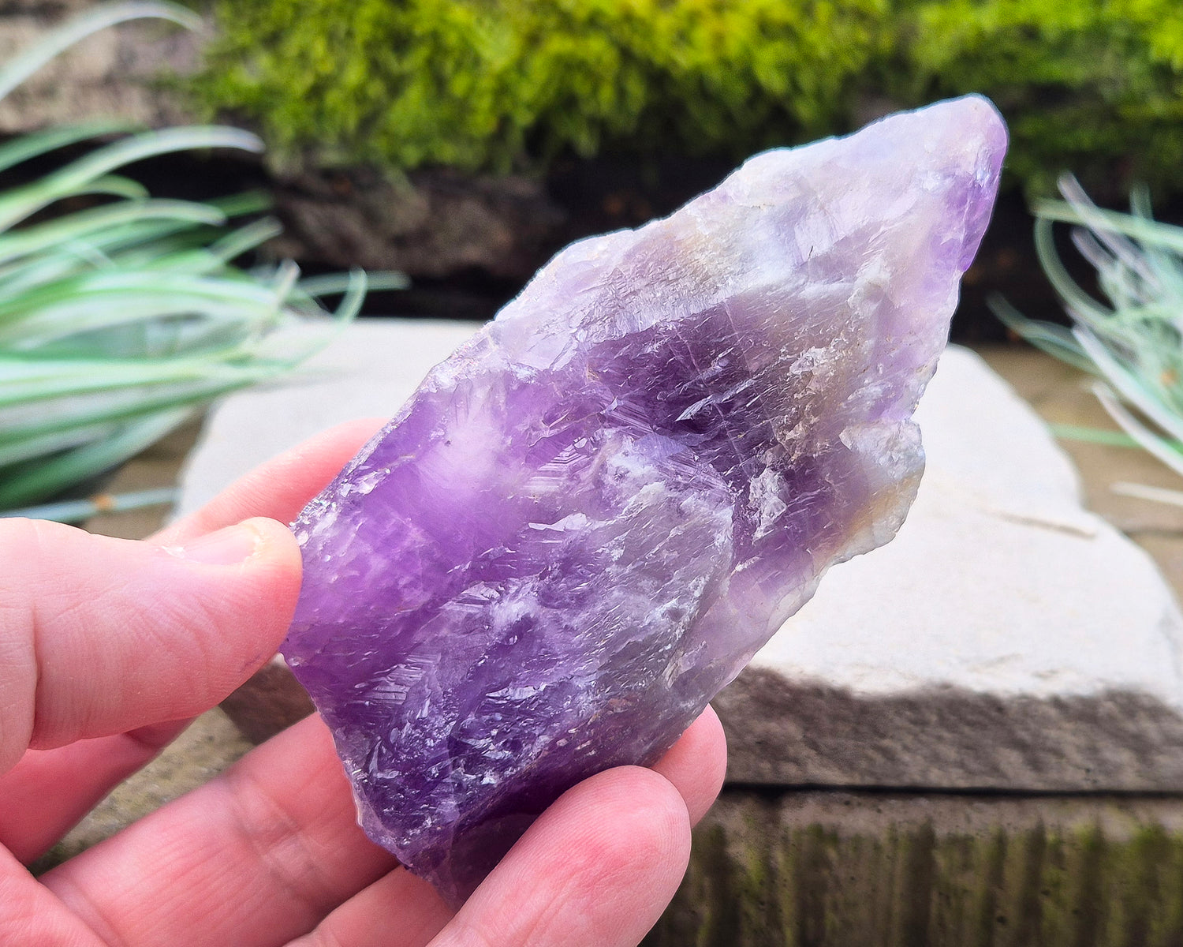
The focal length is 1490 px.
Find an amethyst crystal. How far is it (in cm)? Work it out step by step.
Location: (633, 482)
Edge pixels: (355, 790), (988, 103)
Size in the image = √((988 - 355)² + (790 - 103)²) = 934 px
True size ≈ 9.8 cm
Distance from the camera = focal length · true size / size in the image = 1490 · 9.8 / 934 = 15.6 cm
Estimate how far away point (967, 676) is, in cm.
19.9
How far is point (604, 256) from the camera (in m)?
0.158
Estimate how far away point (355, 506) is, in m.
0.154
